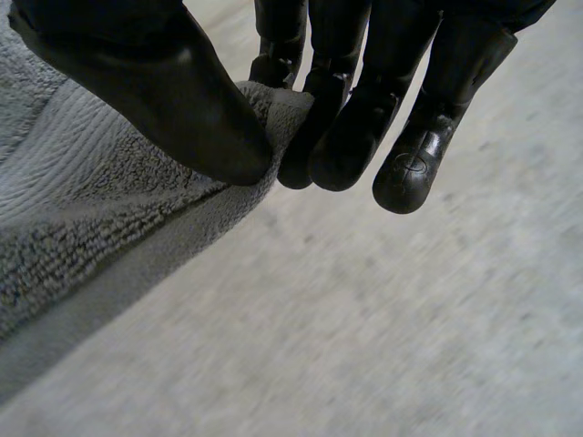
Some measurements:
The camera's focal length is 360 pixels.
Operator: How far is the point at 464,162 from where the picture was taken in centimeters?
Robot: 64.0 cm
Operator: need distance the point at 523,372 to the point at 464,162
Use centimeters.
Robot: 37.4 cm
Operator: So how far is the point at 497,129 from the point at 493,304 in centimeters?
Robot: 31.9 cm
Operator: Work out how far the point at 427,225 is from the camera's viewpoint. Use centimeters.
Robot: 60.9 cm
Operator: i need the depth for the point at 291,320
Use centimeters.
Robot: 54.2 cm
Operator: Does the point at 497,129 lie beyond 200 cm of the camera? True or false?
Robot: False
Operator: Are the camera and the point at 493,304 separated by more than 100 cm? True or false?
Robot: False
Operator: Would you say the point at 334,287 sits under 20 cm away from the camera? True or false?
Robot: False
